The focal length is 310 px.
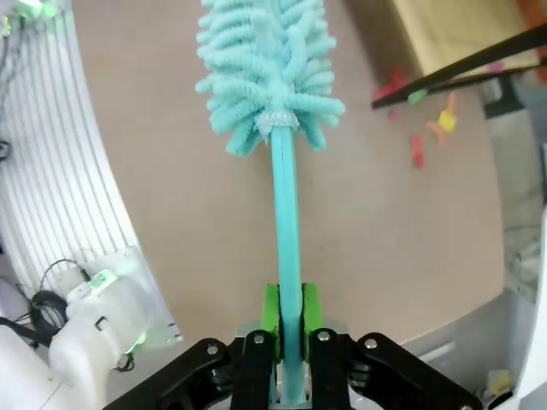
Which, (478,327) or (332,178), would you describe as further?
(478,327)

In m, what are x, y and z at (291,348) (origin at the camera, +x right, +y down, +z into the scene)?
(0.011, 0.056, 0.121)

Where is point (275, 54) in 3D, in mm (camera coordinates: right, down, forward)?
(5, -70, 125)

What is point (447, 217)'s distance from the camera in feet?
1.352

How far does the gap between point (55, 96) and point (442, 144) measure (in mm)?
733

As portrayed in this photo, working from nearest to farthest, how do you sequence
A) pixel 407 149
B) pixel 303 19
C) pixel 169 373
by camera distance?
1. pixel 169 373
2. pixel 303 19
3. pixel 407 149

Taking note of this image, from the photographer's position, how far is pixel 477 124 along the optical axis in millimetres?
380

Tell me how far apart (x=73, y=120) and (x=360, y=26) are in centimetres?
56.2

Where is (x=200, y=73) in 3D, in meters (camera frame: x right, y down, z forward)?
(-0.091, -0.199, 0.408)

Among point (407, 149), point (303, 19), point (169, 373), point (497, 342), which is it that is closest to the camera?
point (169, 373)

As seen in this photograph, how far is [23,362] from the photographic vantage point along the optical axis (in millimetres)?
279

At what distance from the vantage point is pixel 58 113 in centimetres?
54.0

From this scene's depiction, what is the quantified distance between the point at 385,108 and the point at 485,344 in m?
1.538

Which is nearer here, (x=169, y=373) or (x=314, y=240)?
(x=169, y=373)

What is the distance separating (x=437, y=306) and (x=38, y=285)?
2.833 feet

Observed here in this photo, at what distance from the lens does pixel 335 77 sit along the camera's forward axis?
39.2 cm

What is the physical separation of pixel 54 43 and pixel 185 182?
0.485 metres

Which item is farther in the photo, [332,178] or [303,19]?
[332,178]

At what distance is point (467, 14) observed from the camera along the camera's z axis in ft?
0.698

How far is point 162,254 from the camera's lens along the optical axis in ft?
1.536

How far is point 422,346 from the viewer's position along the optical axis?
124.6cm

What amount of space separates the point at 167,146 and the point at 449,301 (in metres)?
0.507

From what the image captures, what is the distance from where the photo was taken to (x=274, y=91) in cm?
12.3
